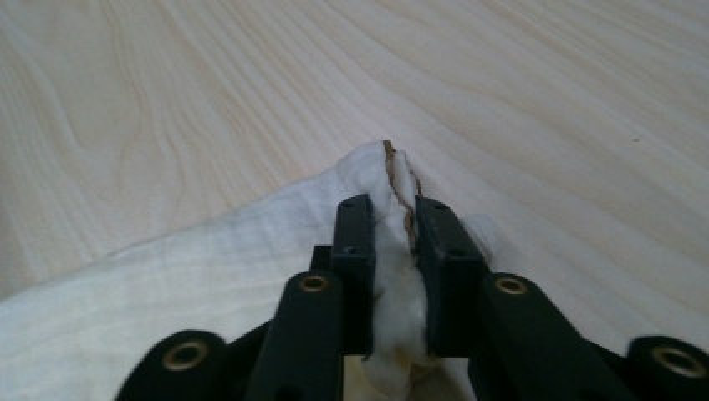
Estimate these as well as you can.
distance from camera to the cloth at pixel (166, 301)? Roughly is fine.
9 cm
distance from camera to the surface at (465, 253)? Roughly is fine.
7 cm
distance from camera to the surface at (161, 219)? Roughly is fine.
13 cm
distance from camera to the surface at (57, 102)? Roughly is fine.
16 cm
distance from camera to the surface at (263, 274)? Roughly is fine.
9 cm
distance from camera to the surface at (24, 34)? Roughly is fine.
18 cm
